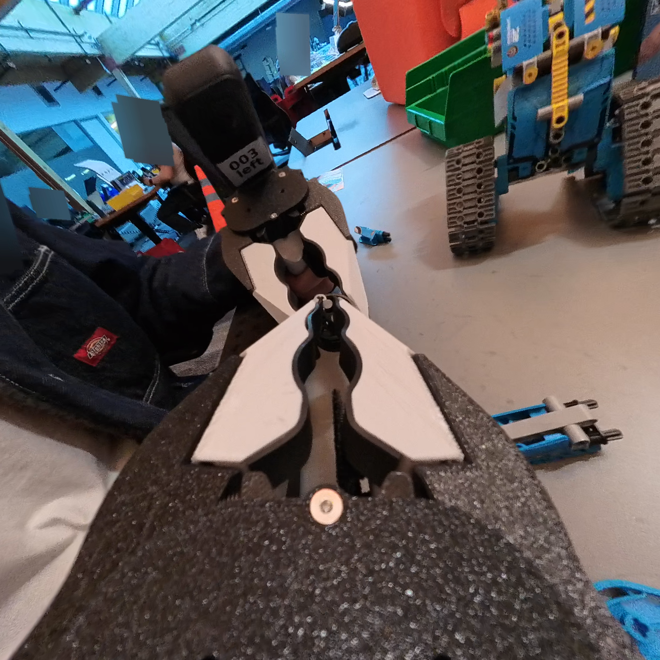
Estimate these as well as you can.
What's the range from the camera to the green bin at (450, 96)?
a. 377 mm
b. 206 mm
a
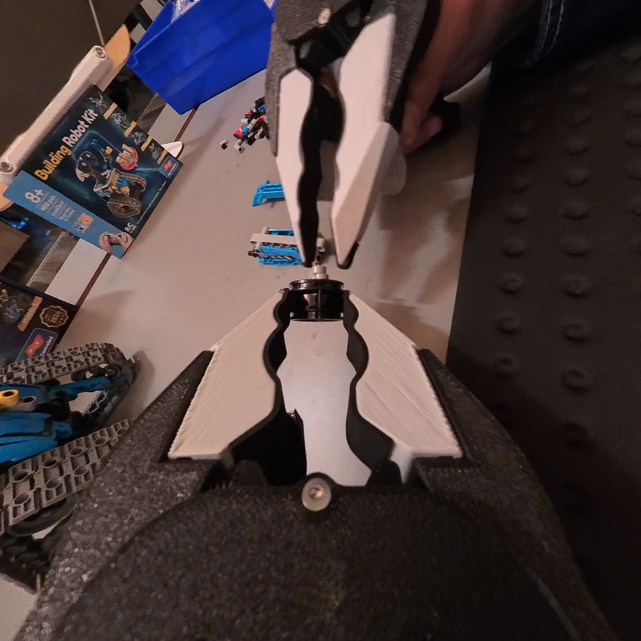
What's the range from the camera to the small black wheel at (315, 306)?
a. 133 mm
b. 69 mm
a
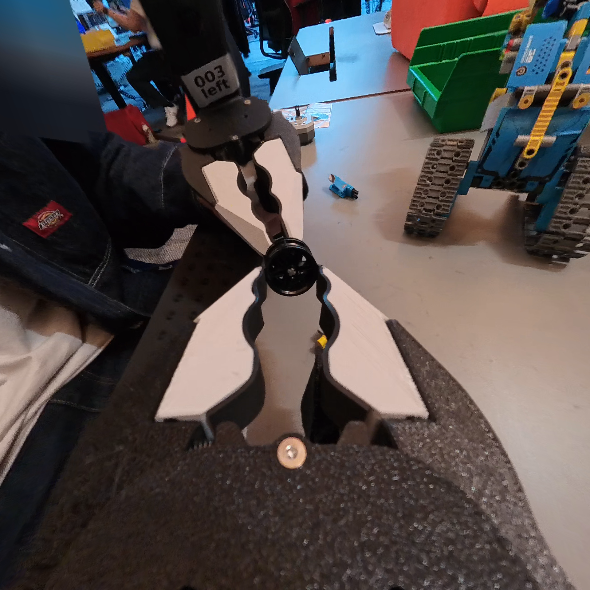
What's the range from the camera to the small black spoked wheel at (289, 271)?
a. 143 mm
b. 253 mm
a
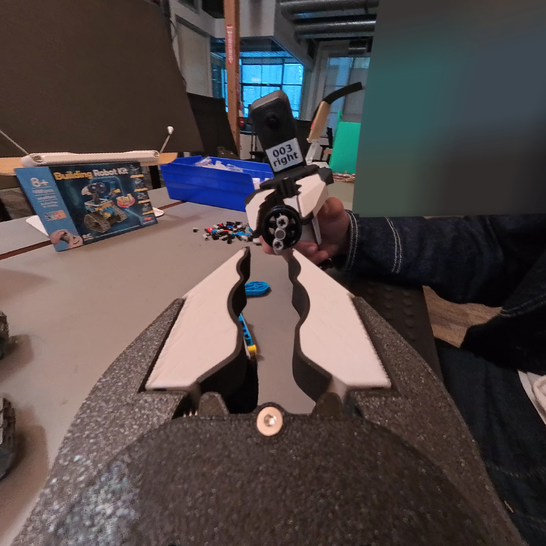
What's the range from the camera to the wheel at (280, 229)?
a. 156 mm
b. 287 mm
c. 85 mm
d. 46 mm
a
